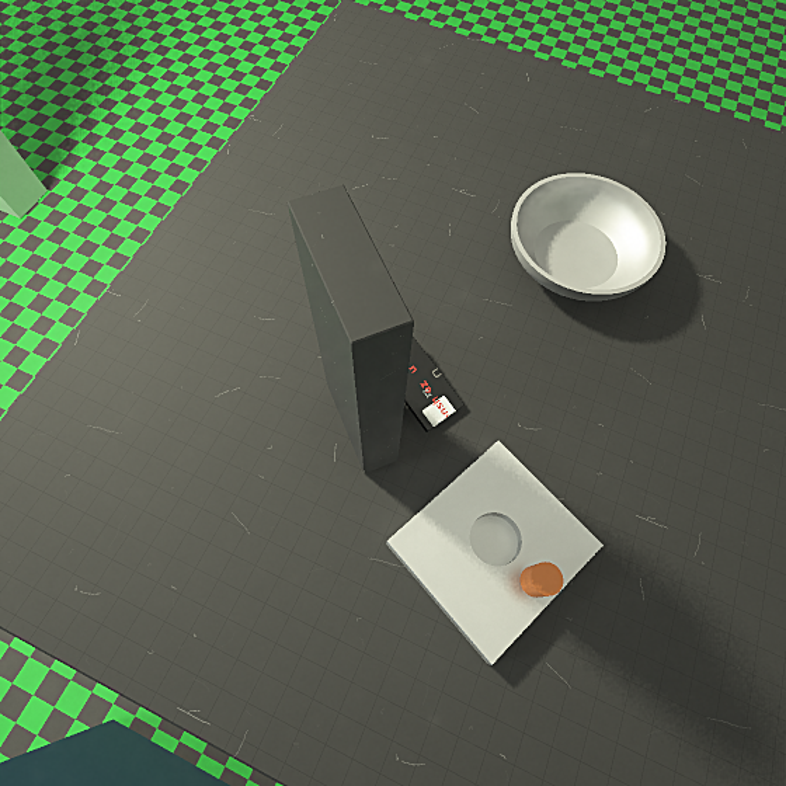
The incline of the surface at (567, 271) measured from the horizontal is 0°.
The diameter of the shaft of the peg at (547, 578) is 0.9 inches.
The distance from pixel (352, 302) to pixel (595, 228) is 16.4 inches.
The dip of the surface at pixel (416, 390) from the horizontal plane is 11°.
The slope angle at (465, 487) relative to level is 0°.
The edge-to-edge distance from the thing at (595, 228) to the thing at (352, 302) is 7.5 inches.
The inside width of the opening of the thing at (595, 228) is 5.6 inches.
